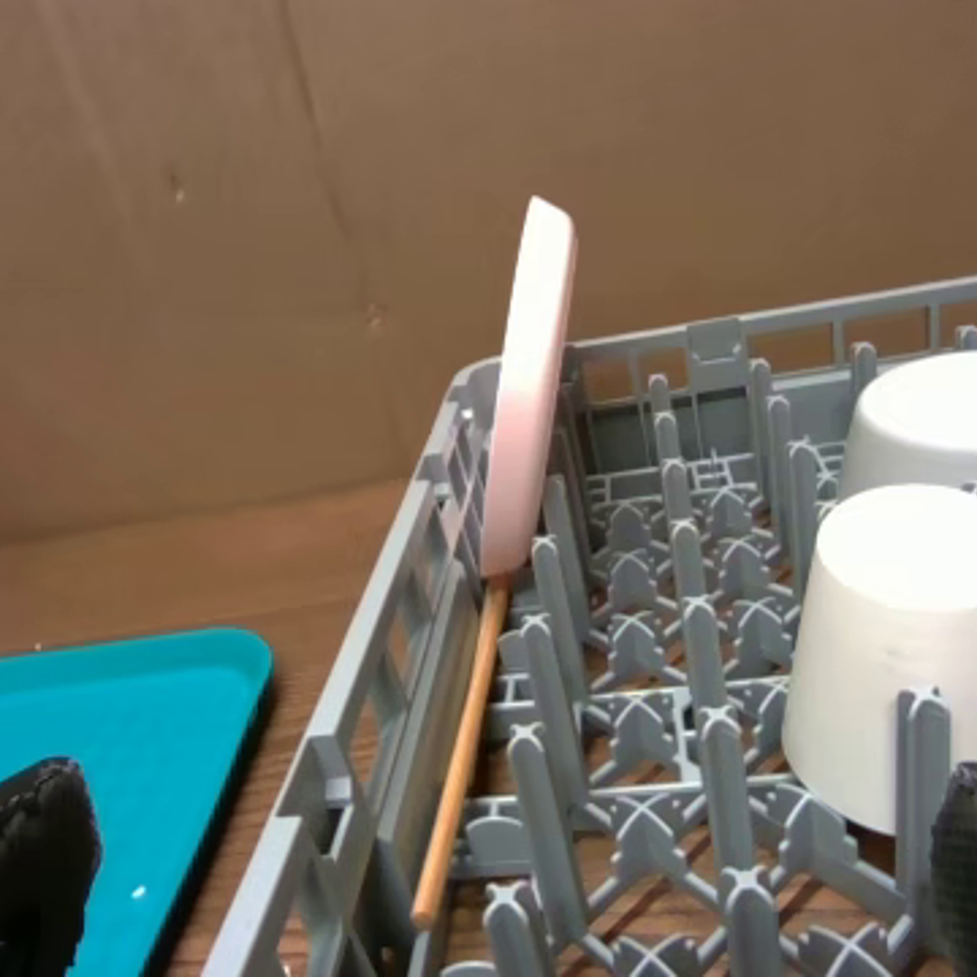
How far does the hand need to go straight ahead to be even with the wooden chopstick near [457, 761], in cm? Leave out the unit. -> 17.3
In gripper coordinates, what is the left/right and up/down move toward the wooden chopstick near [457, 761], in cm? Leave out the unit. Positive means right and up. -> -2.0, -14.8
